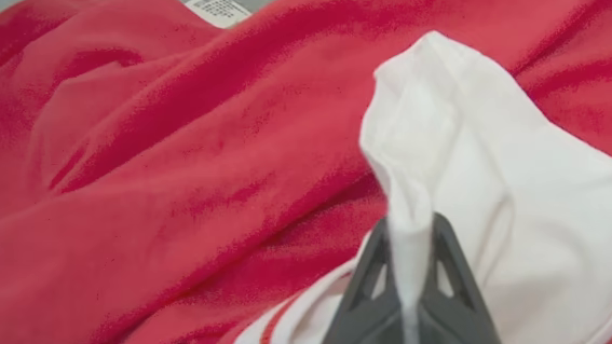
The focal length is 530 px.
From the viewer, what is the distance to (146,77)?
223 mm

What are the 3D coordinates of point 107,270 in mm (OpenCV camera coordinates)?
(-54, 28, 161)

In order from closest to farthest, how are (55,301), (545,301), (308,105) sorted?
(545,301) → (55,301) → (308,105)

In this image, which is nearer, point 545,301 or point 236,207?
point 545,301

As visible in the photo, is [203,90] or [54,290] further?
[203,90]

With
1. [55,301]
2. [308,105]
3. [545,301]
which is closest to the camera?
[545,301]

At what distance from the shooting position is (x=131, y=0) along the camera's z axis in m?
0.263

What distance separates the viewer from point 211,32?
24.9 cm

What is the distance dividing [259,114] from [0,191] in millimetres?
107

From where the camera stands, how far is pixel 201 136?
0.186 m

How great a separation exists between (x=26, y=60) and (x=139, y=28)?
0.155 ft

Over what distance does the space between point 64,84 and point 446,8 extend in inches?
6.06

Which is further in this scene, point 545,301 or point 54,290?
point 54,290

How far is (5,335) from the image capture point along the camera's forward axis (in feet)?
0.512

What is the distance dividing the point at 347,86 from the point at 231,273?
0.076m

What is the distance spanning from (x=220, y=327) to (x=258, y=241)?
0.027 metres

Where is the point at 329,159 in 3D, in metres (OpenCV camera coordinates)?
(0.008, -0.004, 0.171)

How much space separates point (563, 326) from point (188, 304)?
0.106 meters

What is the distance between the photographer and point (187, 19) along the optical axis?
256 millimetres

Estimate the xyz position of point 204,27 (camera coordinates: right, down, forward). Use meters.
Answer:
(-0.042, -0.062, 0.252)

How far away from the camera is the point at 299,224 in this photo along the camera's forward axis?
174mm

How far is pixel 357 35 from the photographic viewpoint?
20.9 cm

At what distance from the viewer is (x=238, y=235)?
0.163 m
